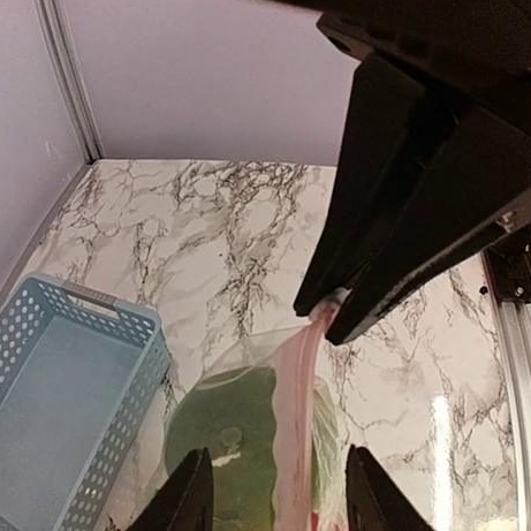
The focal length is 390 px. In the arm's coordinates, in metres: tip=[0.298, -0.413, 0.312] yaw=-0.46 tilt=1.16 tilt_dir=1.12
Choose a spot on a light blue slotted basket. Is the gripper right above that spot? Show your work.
Light blue slotted basket: pixel (31, 431)
Where the gripper would land: (292, 529)
Gap right in the image ≈ -0.305 m
Gap up in the image ≈ 0.082 m
Image right, in the arm's axes = (cos(yaw), sin(yaw)) = (cos(-0.46), sin(-0.46)) = (0.896, -0.444)
Image up, in the arm's axes = (-sin(yaw), cos(yaw)) = (0.444, 0.896)
Move = gap right × image right + gap up × image up = -0.305 × (0.896, -0.444) + 0.082 × (0.444, 0.896) = (-0.237, 0.209) m
Target = tip + move = (0.298, -0.413) + (-0.237, 0.209) = (0.061, -0.204) m
Length of the move = √((-0.237)² + 0.209²) = 0.316 m
Lined up (within 0.02 m)? 0.316 ≥ 0.02, so no
